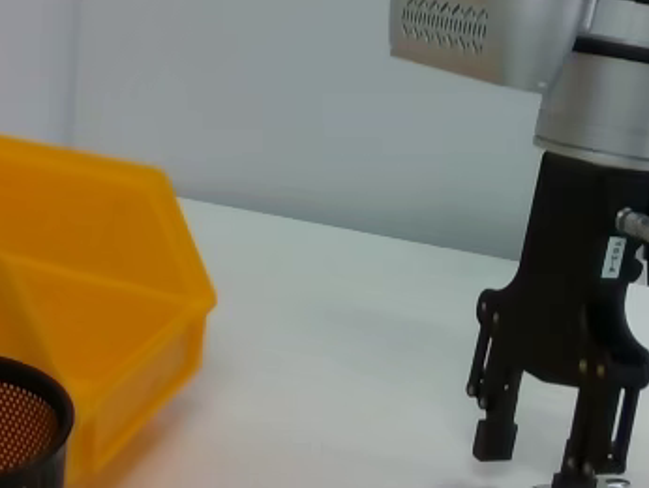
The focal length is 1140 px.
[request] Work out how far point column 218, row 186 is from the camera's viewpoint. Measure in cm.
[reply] 91.9 cm
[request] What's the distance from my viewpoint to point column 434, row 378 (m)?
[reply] 0.647 m
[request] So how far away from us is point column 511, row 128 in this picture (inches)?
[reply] 33.9 in
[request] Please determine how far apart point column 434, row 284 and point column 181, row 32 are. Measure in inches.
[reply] 11.2 in
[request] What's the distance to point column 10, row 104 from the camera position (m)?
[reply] 0.813 m
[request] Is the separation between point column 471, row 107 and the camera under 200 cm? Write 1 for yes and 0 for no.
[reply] 1
